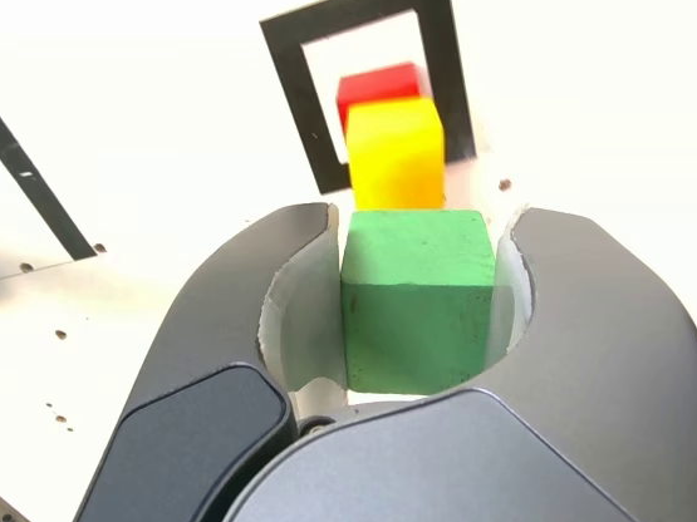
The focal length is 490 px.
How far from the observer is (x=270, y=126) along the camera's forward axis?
28.4 cm

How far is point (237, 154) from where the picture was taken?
295 millimetres

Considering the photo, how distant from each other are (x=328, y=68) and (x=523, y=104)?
109 millimetres

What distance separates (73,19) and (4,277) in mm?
209

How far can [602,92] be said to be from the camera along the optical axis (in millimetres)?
266

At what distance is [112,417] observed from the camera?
0.450m

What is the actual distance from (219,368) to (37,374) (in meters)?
0.438

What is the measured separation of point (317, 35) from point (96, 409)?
15.17 inches

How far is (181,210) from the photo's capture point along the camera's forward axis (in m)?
0.318

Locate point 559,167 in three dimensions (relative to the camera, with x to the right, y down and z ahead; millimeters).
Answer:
(125, -56, 292)

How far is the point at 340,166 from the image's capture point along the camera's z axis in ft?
0.975

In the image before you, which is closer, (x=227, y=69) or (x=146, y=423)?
(x=146, y=423)

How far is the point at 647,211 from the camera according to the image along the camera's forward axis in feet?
1.006

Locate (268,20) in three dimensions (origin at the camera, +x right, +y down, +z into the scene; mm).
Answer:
(-42, -125, 251)

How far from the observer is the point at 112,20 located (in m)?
0.253

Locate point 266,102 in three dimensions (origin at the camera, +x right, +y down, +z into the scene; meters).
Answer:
(-0.046, -0.090, 0.276)

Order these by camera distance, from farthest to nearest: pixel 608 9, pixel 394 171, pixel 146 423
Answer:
pixel 608 9
pixel 394 171
pixel 146 423

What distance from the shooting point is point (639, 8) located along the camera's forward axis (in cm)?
24.2

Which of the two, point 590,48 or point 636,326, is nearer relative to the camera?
point 636,326

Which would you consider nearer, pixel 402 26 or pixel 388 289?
pixel 388 289

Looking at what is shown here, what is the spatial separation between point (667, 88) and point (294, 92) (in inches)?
7.94

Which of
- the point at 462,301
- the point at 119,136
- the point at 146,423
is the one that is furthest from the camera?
the point at 119,136

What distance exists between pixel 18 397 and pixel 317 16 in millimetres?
427
